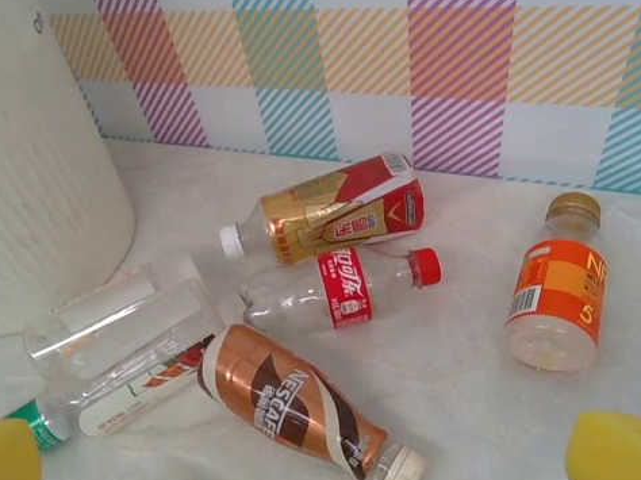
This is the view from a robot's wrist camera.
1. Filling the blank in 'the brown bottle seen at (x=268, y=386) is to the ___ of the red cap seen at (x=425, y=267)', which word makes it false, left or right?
Right.
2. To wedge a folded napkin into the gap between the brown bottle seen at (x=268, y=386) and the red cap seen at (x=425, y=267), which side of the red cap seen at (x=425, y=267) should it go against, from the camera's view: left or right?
Left.
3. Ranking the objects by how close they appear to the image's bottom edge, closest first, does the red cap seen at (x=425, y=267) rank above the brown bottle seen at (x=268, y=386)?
No.
